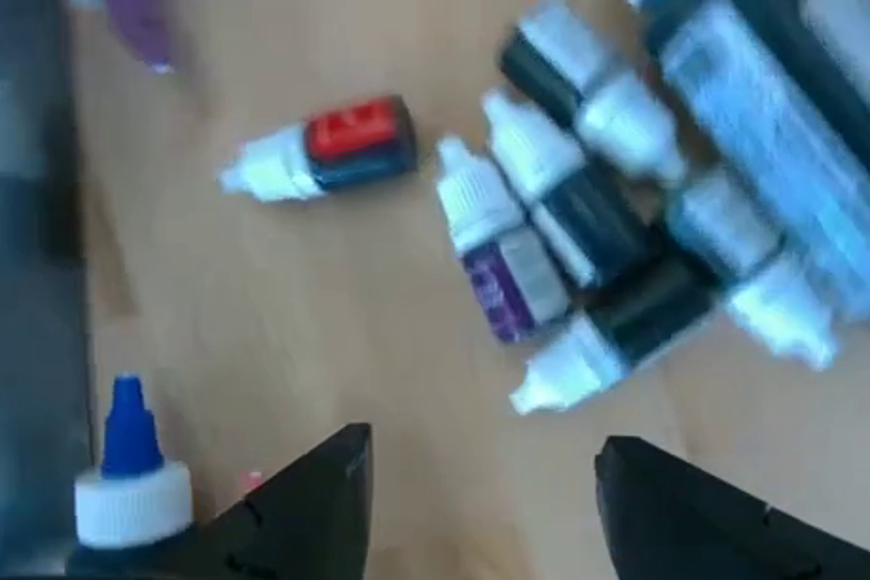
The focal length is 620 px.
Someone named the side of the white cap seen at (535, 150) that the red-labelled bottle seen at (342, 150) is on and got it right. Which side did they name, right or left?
left
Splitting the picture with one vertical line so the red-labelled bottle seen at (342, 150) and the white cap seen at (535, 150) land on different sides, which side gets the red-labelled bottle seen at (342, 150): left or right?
left
